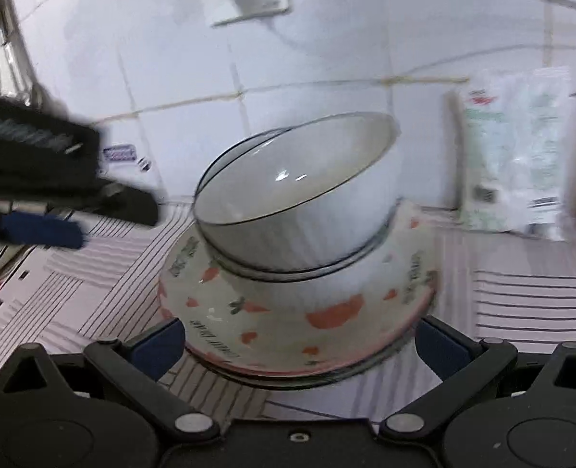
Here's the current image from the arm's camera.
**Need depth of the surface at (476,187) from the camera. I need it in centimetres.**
29.0 cm.

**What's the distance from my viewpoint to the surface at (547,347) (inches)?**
7.9 in.

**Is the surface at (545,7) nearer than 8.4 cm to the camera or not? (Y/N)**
N.

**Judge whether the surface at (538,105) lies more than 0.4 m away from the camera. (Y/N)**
N.

